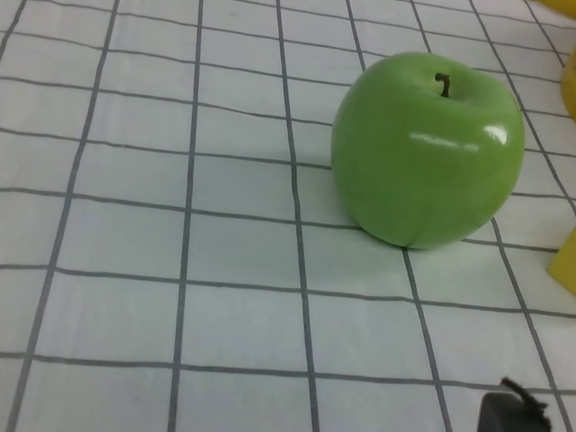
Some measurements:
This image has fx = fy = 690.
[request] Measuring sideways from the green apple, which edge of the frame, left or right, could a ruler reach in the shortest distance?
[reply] right
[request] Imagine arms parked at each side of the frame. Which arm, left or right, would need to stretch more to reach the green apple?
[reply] left
